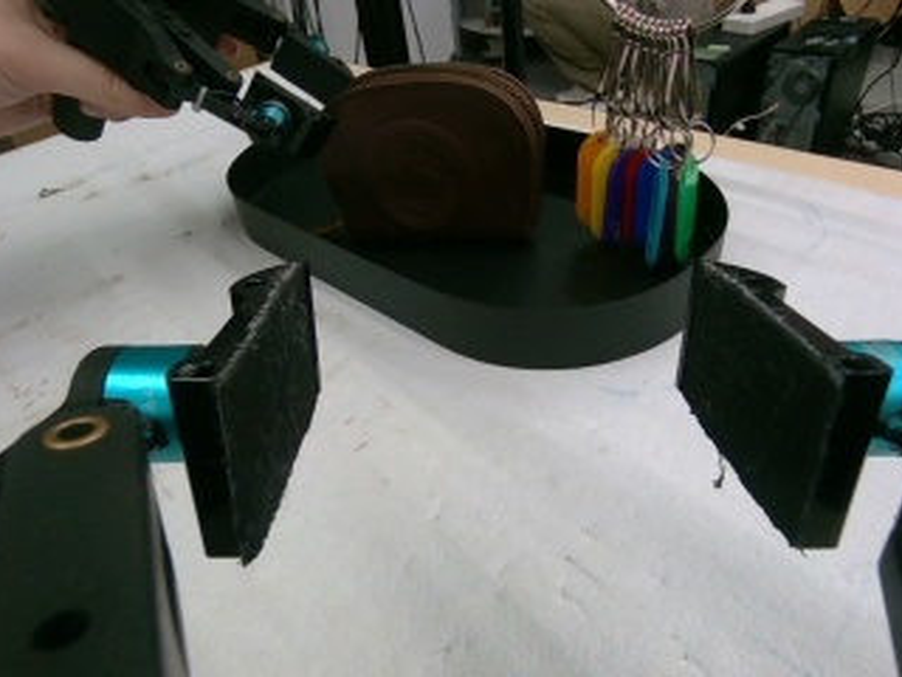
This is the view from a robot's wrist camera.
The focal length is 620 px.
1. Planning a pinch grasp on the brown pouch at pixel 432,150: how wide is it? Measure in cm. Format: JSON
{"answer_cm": 10.6}
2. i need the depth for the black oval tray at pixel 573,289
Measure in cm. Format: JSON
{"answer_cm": 27.7}
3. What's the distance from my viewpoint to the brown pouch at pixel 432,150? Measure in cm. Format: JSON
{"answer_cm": 28.5}
